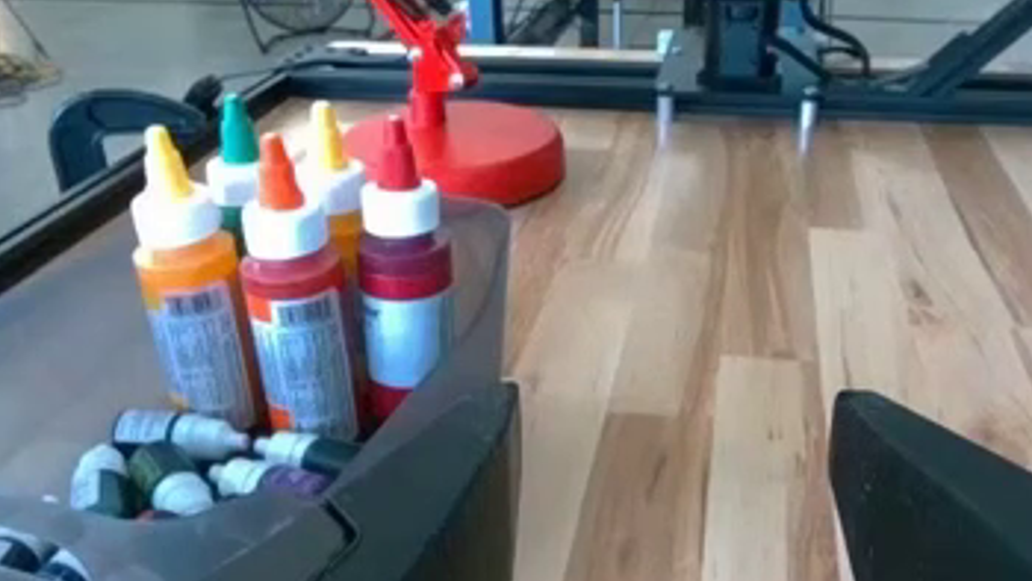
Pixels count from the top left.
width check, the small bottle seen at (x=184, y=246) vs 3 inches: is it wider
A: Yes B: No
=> B: No
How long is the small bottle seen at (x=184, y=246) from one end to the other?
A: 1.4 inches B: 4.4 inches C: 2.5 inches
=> B: 4.4 inches
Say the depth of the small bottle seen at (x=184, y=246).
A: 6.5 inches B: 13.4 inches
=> B: 13.4 inches
